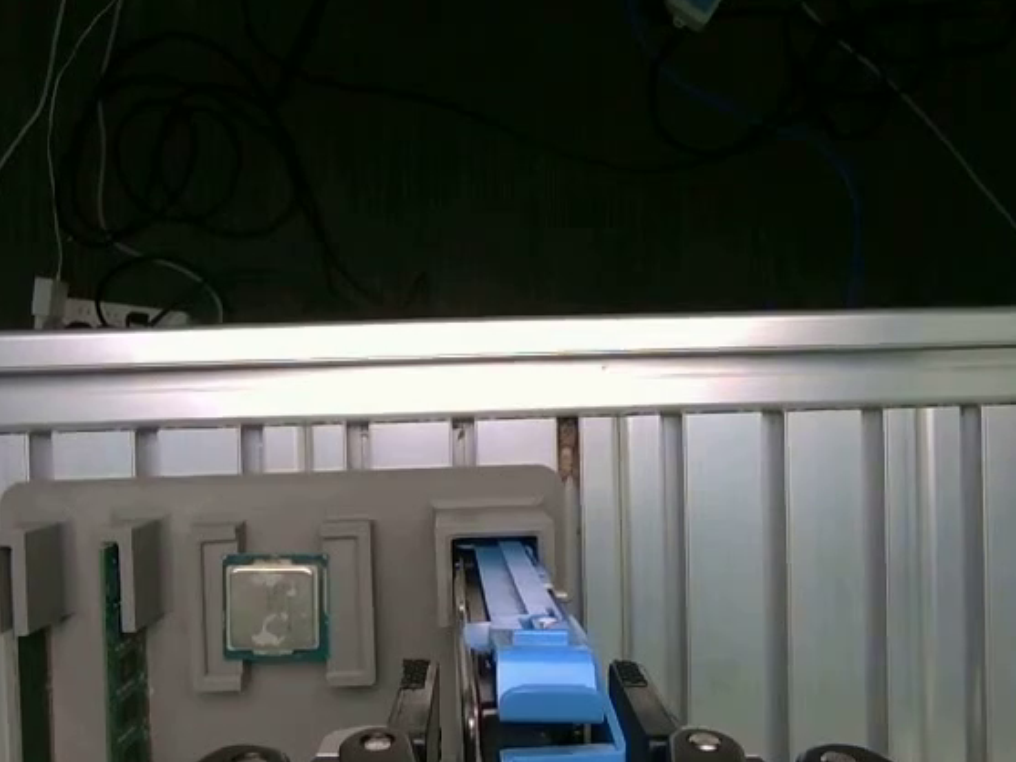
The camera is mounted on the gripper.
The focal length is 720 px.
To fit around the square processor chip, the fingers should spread 4 cm.
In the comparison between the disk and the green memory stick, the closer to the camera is the disk.
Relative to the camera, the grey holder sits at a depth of 27 cm.
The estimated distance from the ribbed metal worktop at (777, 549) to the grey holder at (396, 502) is 15 cm.
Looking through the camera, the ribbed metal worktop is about 28 cm away.
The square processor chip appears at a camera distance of 25 cm.
